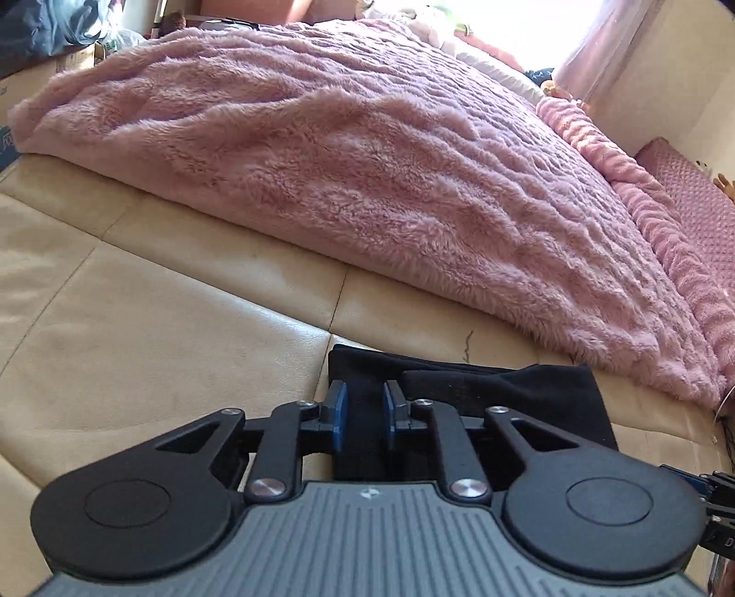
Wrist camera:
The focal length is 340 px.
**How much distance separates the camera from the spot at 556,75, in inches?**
It's 61.4 inches away.

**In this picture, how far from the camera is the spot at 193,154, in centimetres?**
Looks like 24.1 centimetres.

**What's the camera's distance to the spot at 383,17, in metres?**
It's about 1.404 metres away.

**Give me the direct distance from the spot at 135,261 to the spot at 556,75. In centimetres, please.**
Around 241.0 centimetres.

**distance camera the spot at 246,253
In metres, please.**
About 0.246 metres from the camera.

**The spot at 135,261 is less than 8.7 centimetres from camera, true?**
nope

